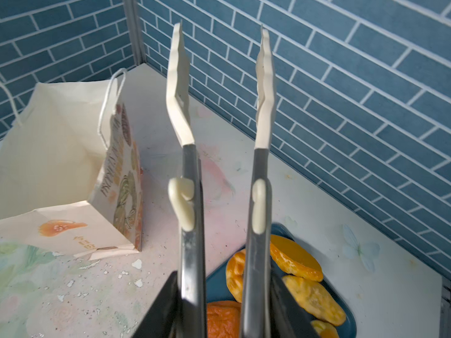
The separation between the fingertips and the cream paper bag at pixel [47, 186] measures 37.5 centimeters.
From the fingertips, the distance to the dark blue tray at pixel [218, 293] comes to 40.8 centimeters.
